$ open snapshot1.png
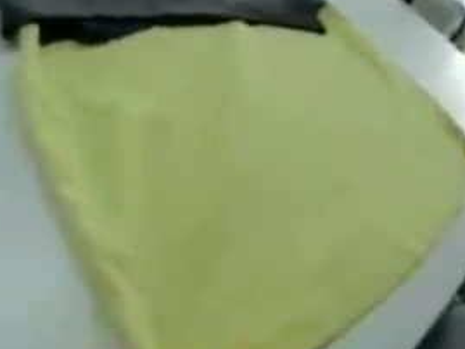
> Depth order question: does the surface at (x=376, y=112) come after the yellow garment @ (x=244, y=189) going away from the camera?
yes
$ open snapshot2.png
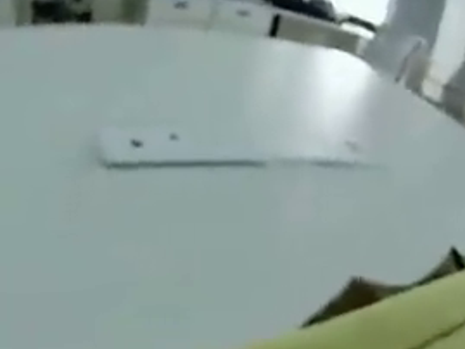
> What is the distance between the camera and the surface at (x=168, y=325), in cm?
14.7 cm
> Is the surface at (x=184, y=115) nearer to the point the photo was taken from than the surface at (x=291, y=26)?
yes
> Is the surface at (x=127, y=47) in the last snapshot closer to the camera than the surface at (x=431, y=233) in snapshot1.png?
no
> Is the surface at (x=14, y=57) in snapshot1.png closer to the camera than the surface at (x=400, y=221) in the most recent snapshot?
yes
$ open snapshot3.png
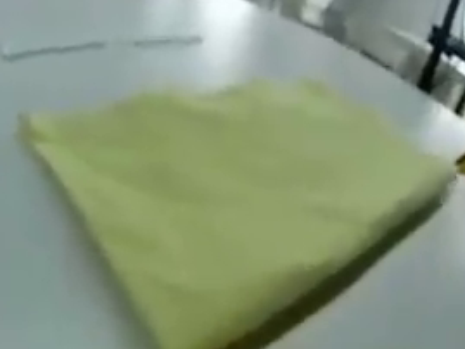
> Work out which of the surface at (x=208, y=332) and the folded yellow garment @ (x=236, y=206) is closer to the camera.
the surface at (x=208, y=332)
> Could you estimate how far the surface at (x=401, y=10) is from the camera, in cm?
394.6 cm
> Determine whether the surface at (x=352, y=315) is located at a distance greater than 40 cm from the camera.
no
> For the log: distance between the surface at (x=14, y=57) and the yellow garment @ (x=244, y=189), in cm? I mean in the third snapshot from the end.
15.5 cm
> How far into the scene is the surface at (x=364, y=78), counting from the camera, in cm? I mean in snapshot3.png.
60.7 cm
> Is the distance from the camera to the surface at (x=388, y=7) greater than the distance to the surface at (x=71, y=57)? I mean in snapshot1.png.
yes
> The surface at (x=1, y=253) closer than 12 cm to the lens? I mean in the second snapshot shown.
no
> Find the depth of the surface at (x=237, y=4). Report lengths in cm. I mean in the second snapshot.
212.8 cm
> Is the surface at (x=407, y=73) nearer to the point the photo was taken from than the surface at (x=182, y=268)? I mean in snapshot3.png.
no
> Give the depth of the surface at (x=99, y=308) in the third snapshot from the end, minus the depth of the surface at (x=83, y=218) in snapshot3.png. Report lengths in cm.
-6.4 cm
